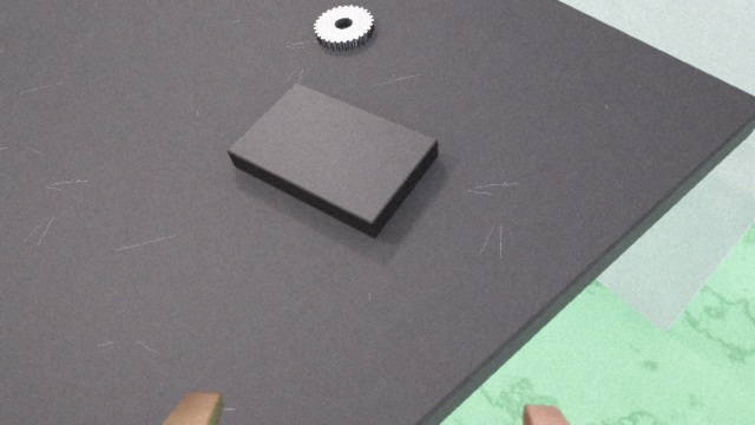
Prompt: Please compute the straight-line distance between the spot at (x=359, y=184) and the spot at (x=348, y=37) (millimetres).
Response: about 146mm

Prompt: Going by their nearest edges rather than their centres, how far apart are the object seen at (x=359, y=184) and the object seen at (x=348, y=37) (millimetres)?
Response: about 54mm

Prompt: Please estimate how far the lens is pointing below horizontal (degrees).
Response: about 54°

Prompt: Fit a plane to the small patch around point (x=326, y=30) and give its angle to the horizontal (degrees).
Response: about 1°

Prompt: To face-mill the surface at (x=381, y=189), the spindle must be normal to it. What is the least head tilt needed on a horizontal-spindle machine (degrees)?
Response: about 90°

